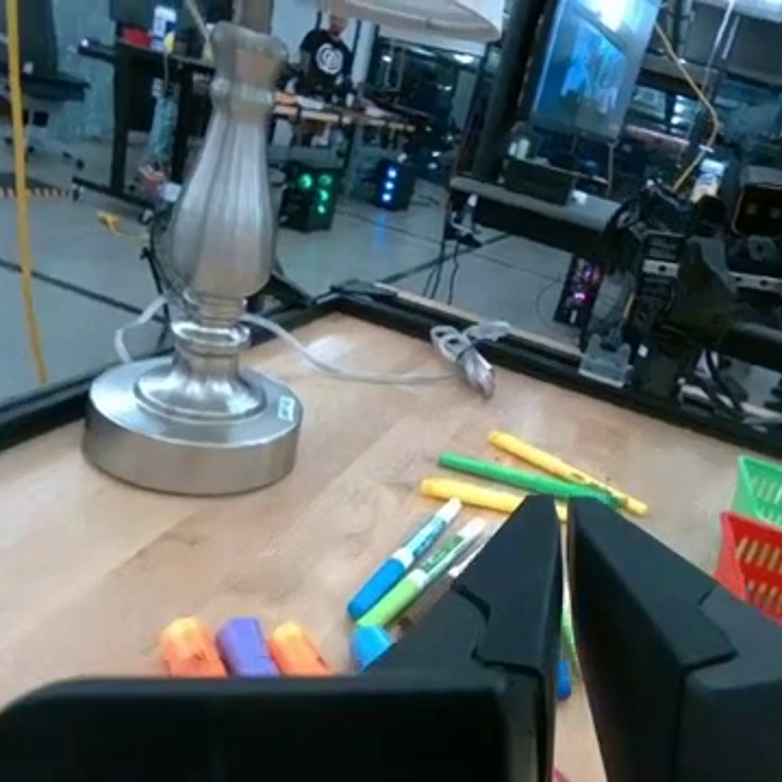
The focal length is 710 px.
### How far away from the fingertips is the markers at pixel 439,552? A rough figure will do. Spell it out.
Three hundred five millimetres

